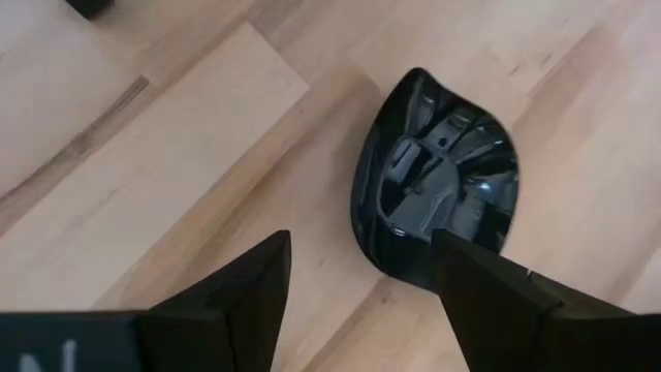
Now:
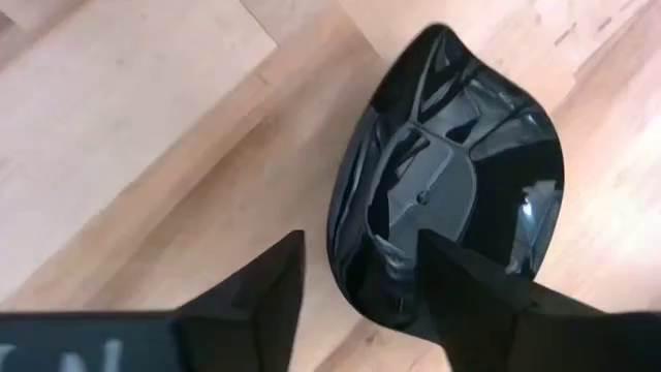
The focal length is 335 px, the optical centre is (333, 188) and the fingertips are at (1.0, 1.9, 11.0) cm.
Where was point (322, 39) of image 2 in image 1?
[339, 81]
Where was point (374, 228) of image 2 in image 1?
[385, 212]
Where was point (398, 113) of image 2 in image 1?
[394, 129]
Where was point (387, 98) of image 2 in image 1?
[386, 119]
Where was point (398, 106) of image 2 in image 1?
[394, 125]
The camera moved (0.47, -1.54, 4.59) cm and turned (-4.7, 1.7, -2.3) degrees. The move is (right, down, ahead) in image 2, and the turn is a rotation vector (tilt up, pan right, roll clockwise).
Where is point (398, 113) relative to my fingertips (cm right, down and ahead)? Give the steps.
Match in image 1: (394, 129)
Lens distortion: small
With the camera's turn undone = (394, 129) rotated by (4.7, -1.7, 2.3) degrees = (388, 103)
Disparity in x = 388 − 398 = -10 px
Pixels from centre = 388 − 333 = 55 px
Depth = (focal length × move right − pixels from centre × move ahead) / disparity = (335 × 0.47 − 55 × 4.59) / (-10) = (157.45 − 252.45) / (-10) = -95 / (-10) = 9.5 cm
Right of the camera = (x − centre x) × depth / focal length = (398 − 333) × 9.5 / 335 = 1.8 cm
Down from the camera = (y − centre y) × depth / focal length = (113 − 188) × 9.5 / 335 = -2.1 cm
From the fingertips = (right, down, depth) − fingertips = (1.8, -2.1, 9.5) − (1.0, 1.9, 11.0) = (0.8, -4.0, -1.5) cm
Is that point where the fingertips would close? no
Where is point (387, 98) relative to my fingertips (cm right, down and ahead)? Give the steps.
Match in image 1: (386, 119)
Lens distortion: small
With the camera's turn undone = (386, 119) rotated by (4.7, -1.7, 2.3) degrees = (380, 92)
Disparity in x = 380 − 387 = -7 px, too small to triangulate
Depth ≈ 9.3 cm
Right of the camera = (x − centre x) × depth / focal length = (387 − 333) × 9.3 / 335 = 1.5 cm
Down from the camera = (y − centre y) × depth / focal length = (98 − 188) × 9.3 / 335 = -2.5 cm
From the fingertips = (right, down, depth) − fingertips = (1.5, -2.5, 9.3) − (1.0, 1.9, 11.0) = (0.5, -4.4, -1.7) cm
Is that point where the fingertips would close? no
